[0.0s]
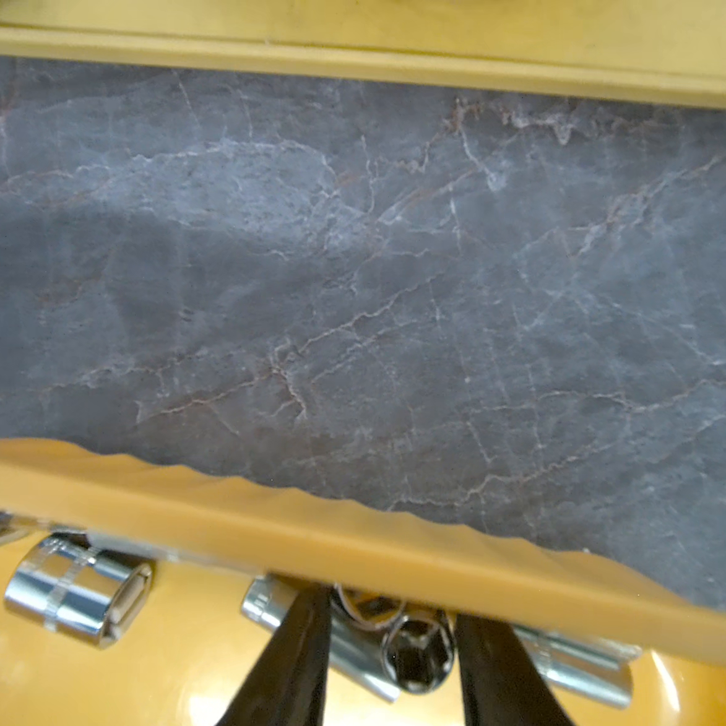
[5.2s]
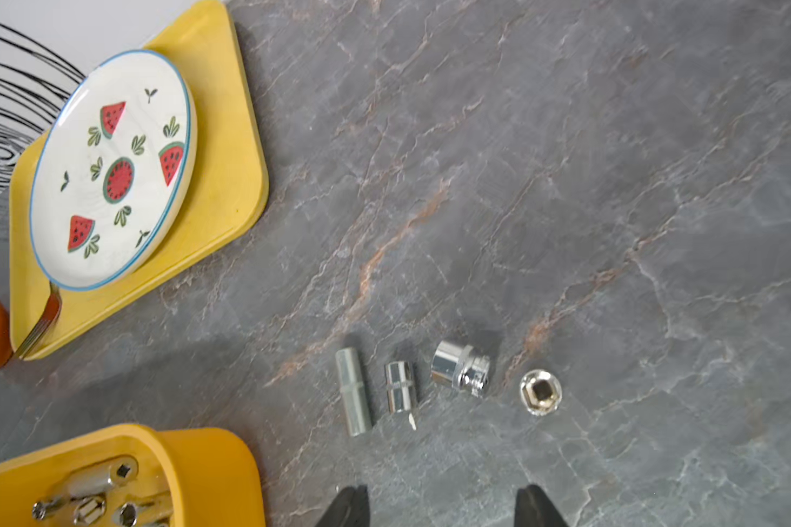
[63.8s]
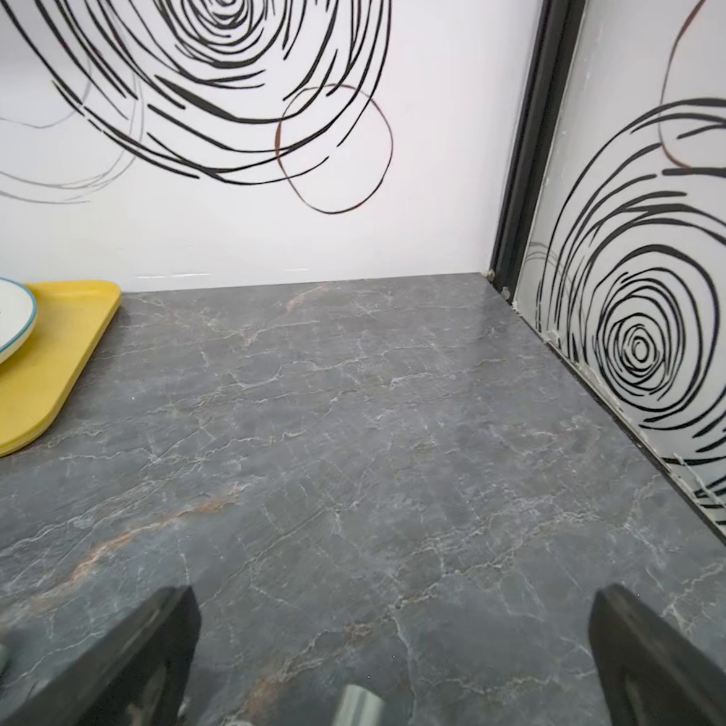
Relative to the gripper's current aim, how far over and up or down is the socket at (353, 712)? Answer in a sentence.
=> Shift it 1.5 cm to the left and 8.8 cm down.
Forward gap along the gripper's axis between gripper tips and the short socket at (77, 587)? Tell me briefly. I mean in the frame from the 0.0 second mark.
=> Approximately 0.6 cm.
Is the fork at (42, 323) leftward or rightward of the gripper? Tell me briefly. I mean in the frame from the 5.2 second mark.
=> Left, I think.
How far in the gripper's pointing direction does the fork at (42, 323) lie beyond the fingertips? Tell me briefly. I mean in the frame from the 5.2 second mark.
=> Around 22.7 cm to go.
